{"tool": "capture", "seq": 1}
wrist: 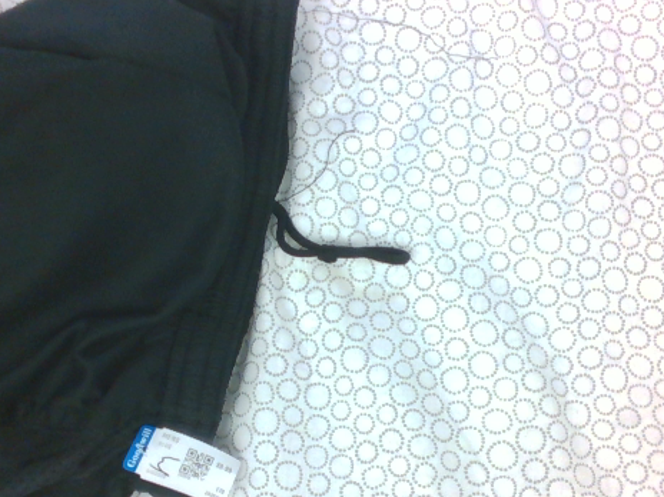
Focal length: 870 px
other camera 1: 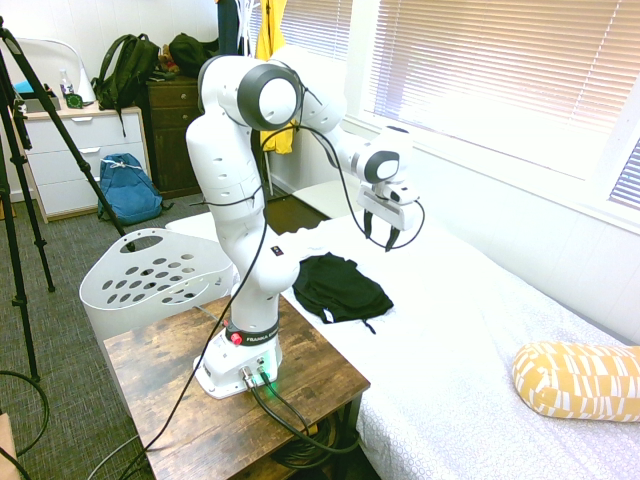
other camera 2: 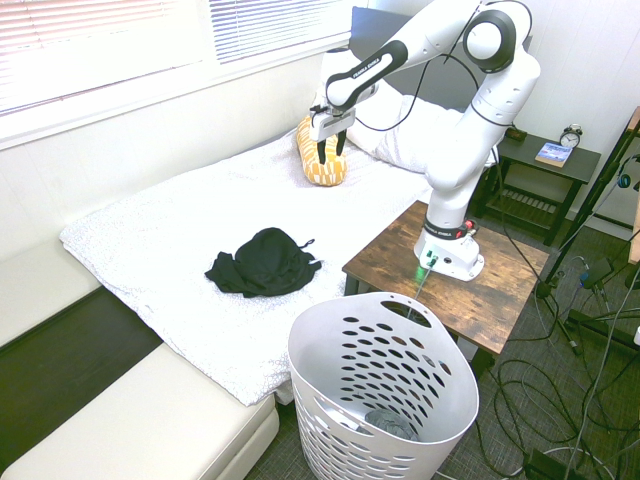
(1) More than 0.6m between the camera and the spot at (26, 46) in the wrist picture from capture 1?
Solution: No.
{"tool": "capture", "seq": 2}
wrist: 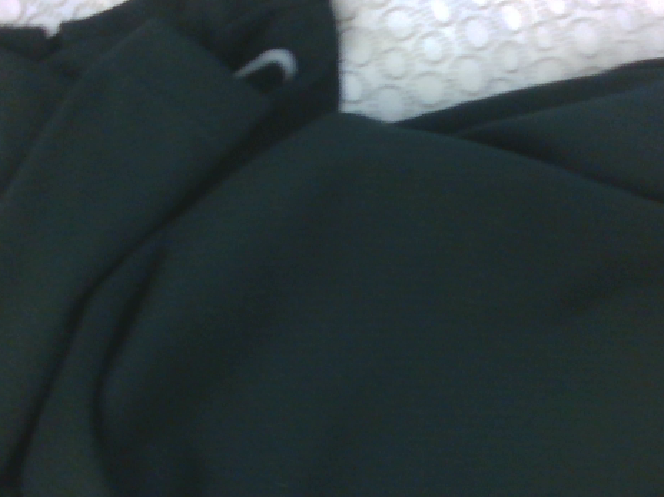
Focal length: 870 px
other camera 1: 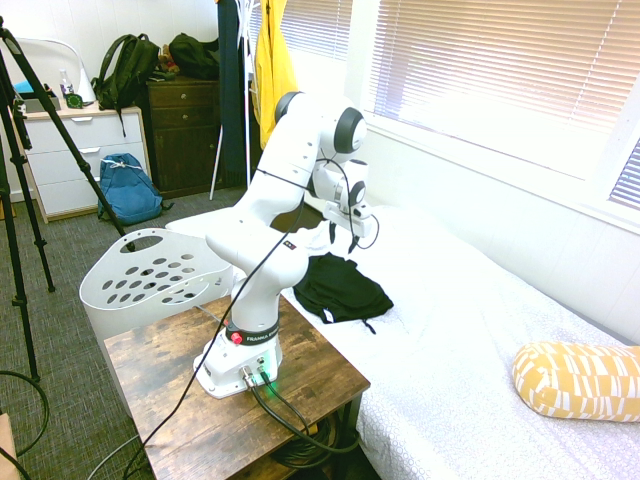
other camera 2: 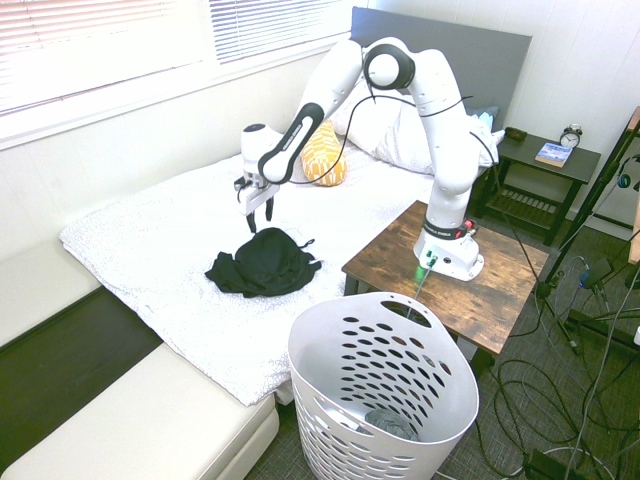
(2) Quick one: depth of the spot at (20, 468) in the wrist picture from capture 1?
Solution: 0.38m.
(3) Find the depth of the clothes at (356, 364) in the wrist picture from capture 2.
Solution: 0.31m.
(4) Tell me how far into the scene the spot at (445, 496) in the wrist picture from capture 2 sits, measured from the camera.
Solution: 0.29m.
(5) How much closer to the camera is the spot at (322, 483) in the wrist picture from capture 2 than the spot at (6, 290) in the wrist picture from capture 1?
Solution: 0.09m.
